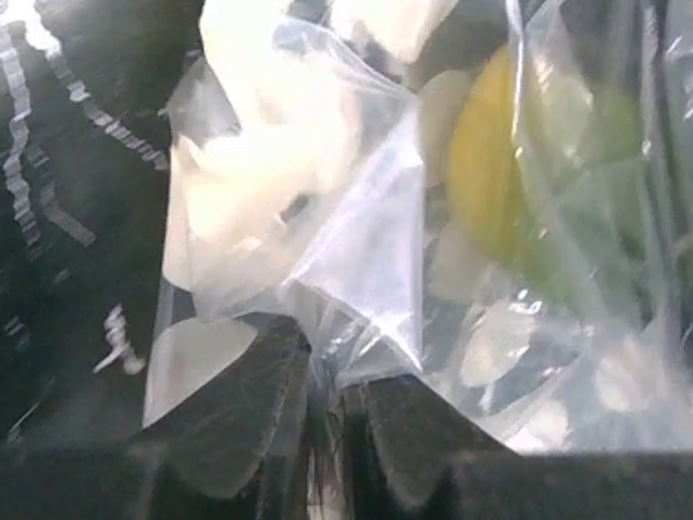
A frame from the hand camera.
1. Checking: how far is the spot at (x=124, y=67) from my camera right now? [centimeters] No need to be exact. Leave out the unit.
13
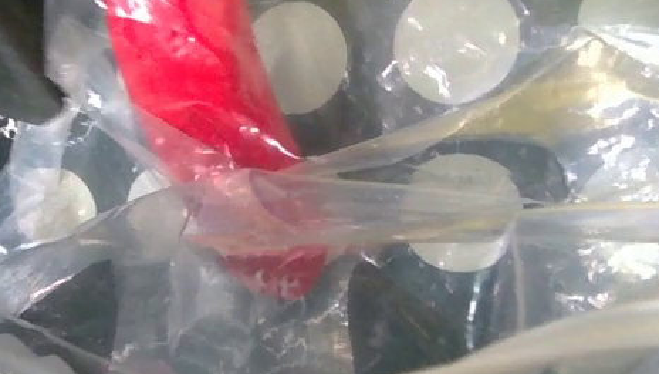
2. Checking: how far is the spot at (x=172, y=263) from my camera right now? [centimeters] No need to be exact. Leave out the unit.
18
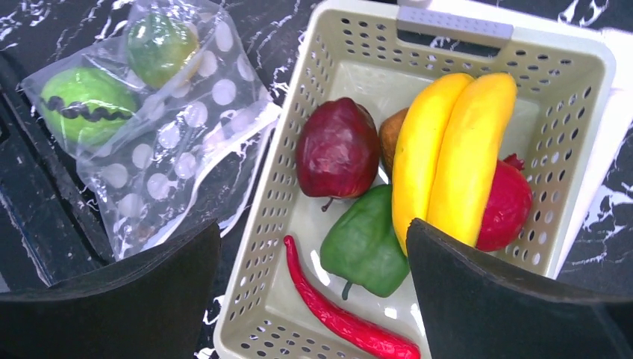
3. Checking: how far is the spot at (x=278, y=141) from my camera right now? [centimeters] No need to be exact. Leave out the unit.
25
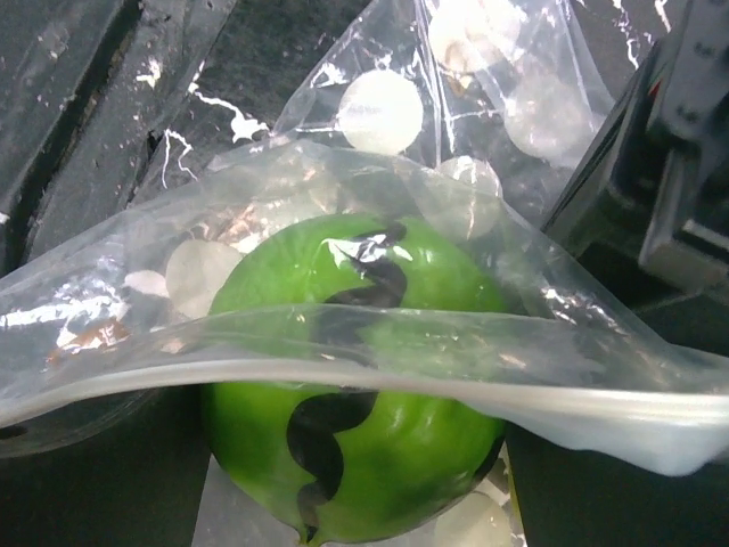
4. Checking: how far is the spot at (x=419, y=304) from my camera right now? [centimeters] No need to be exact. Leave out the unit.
9
